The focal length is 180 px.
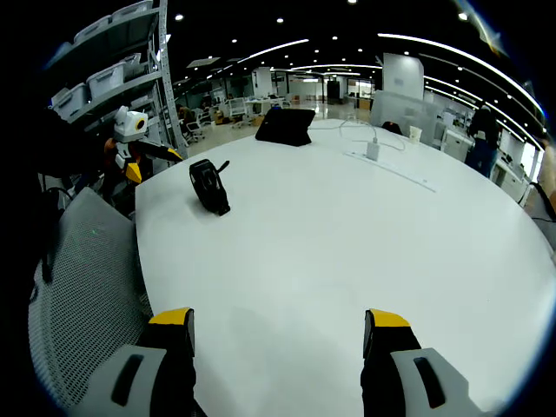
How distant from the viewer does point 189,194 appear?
1.265 feet

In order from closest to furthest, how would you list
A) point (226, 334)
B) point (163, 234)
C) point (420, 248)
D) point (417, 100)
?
point (226, 334) < point (420, 248) < point (163, 234) < point (417, 100)

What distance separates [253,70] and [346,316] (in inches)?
254.86

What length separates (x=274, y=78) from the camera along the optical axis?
4634mm

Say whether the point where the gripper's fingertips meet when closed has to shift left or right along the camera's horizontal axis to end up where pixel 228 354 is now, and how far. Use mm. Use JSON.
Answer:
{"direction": "left", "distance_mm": 56}

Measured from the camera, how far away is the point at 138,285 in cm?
22.4

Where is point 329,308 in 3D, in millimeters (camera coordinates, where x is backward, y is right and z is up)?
(-172, 51, -93)

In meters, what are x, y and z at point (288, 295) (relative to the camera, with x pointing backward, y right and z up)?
(-0.190, 0.009, -0.082)

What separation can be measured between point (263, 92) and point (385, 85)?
361.5 centimetres

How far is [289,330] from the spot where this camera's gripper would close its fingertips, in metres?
0.06

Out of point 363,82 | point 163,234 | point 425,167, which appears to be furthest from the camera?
point 363,82

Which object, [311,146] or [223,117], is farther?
[223,117]

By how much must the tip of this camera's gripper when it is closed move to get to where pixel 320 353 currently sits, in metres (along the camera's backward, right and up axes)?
(-0.013, 0.033, -0.064)

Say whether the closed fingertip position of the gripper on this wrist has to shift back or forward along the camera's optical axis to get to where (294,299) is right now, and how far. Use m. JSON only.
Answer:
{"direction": "forward", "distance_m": 0.061}

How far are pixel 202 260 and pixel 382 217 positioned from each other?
11.16 inches

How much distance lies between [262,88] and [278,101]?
1630mm

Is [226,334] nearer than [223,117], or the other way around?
[226,334]

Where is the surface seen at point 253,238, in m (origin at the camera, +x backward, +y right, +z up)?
(-0.261, -0.039, -0.026)

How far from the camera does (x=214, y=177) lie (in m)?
0.32

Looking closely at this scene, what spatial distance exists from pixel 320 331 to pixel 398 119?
125.3 cm

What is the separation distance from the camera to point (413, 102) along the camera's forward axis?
740mm

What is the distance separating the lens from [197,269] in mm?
226

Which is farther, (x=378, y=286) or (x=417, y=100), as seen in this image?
(x=417, y=100)

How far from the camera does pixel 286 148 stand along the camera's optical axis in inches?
20.74

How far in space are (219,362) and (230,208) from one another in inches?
9.77

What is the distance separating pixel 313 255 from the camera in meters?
0.23

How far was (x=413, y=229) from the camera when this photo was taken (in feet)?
0.78
